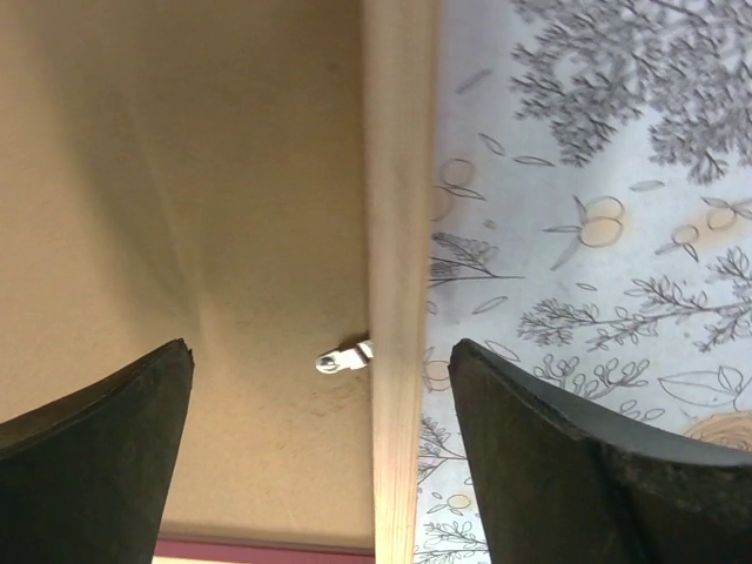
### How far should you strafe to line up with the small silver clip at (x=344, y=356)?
About 0.008 m to the right.

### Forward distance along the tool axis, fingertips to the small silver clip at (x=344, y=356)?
0.005 m more.

